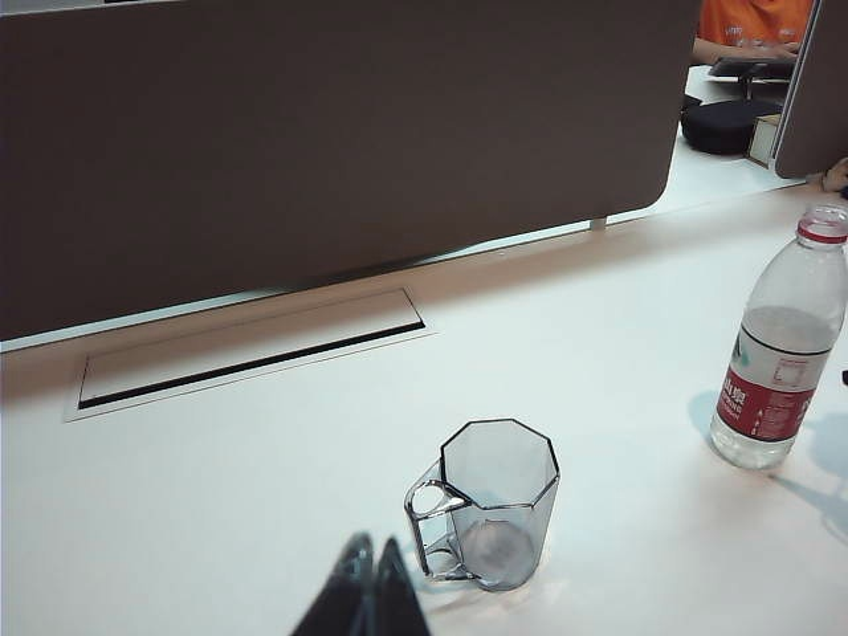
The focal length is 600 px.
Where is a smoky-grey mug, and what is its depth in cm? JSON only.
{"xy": [497, 509], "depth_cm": 37.0}
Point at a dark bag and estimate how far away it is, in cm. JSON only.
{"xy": [722, 122], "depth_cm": 108.8}
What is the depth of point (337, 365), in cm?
65.4
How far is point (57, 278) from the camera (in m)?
0.652
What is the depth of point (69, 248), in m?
0.638
